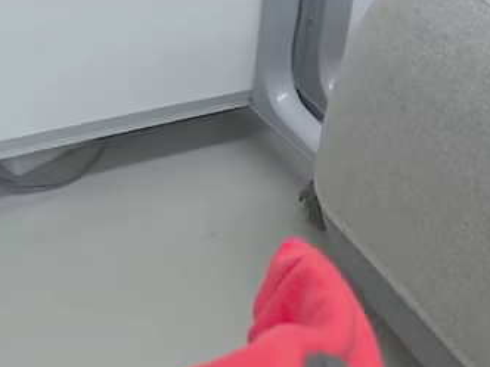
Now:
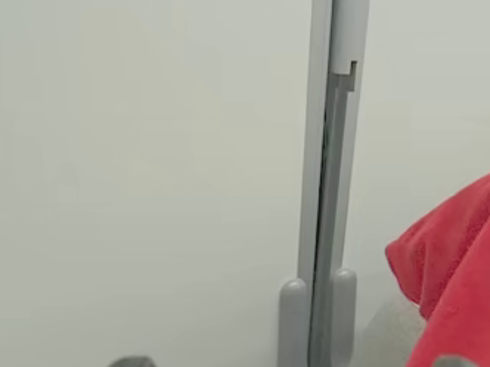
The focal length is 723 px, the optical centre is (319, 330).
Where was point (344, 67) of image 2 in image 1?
out of view
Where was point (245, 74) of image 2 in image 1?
out of view
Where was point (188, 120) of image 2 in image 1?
out of view
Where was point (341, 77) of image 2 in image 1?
out of view
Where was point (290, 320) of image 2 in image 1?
out of view
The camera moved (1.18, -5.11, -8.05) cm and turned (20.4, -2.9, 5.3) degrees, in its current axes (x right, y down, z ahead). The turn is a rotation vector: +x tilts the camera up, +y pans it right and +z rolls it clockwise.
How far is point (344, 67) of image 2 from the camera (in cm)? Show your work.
Same point in image 1: out of view, so can't triangulate
Estimated depth ≈ 83.6 cm
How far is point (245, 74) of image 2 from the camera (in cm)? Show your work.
Same point in image 1: out of view, so can't triangulate
Estimated depth ≈ 76.8 cm
